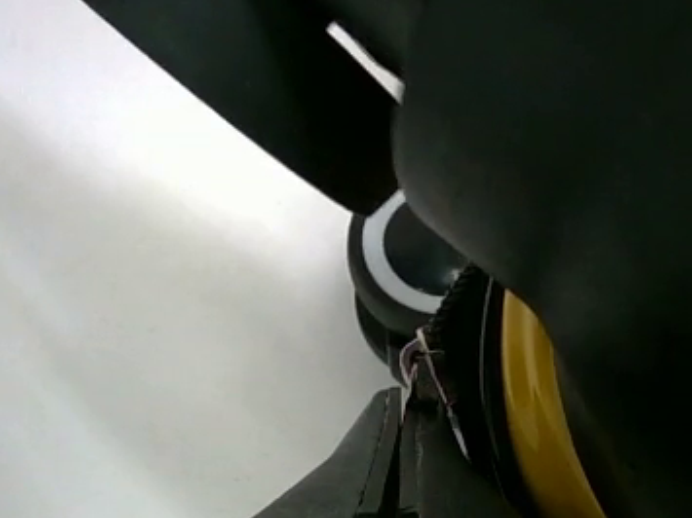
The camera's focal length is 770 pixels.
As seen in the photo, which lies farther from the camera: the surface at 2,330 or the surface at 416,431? The surface at 2,330.
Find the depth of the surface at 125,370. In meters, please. About 0.258 m.
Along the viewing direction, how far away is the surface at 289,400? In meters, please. About 0.245 m.
